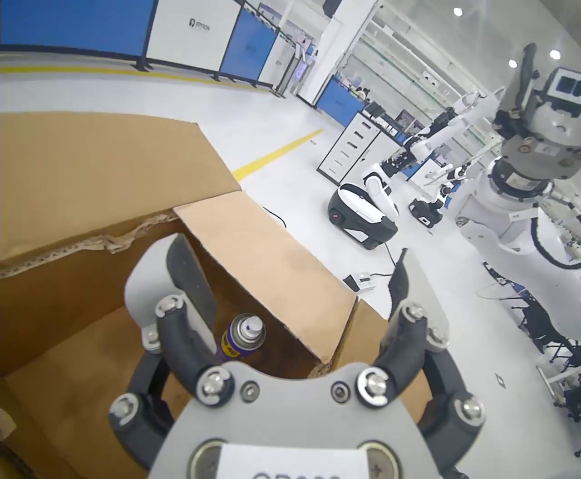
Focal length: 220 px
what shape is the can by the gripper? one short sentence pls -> It's a cylinder with a narrower top.
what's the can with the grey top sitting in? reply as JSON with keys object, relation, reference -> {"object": "can", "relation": "in", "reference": "cardboard box"}
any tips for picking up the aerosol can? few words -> grip the body gently, don't press the nozzle
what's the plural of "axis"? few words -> axes
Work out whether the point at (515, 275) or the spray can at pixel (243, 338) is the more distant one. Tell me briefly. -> The point at (515, 275), I'd say.
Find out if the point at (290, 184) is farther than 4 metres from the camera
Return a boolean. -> false
